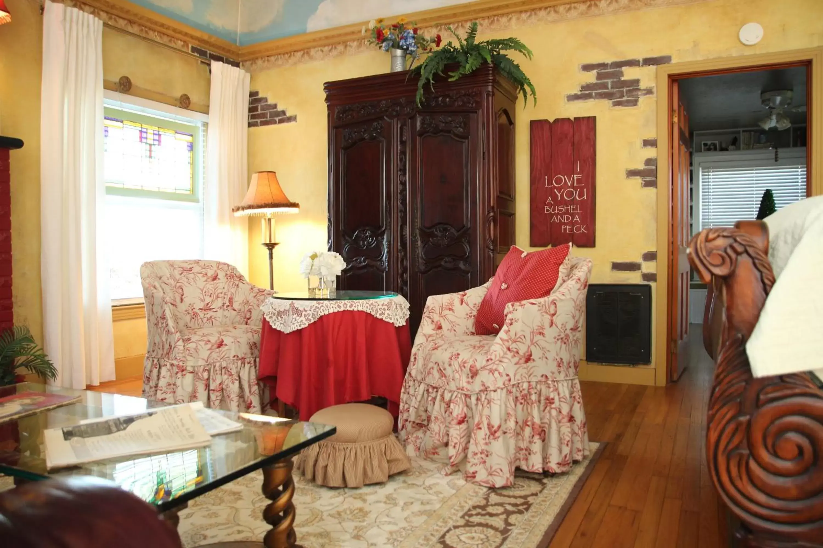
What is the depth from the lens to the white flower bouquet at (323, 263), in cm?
358.0
